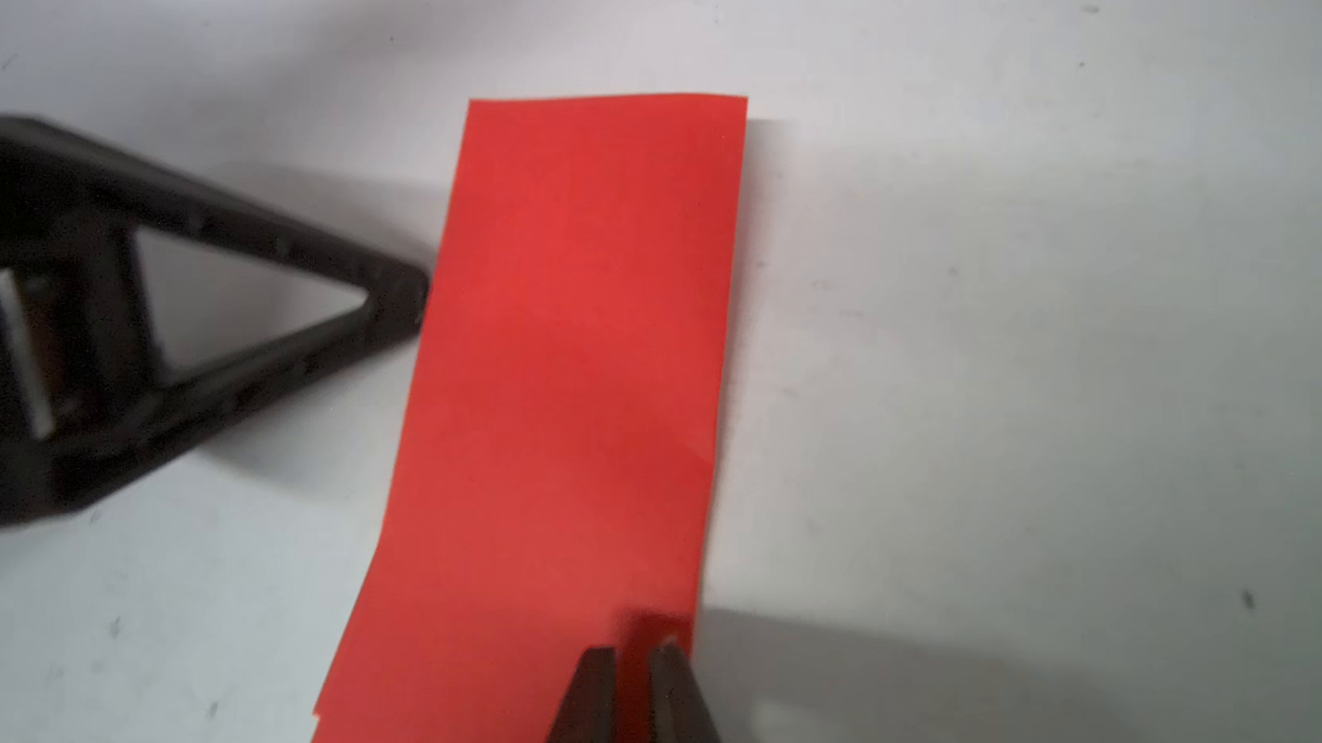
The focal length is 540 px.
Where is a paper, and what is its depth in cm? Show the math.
Location: (546, 514)
Opposite edges: (406, 416), (711, 479)
Apparent span = √((711 - 406)² + (479 - 416)²) = 311 px
Real span ≈ 7.0 cm
Distance from the camera = focal length × real span / apparent span = 540 × 7.0 / 311 = 12.2 cm
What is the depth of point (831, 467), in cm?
10.7
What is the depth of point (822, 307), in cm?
12.2
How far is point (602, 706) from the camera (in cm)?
7.9
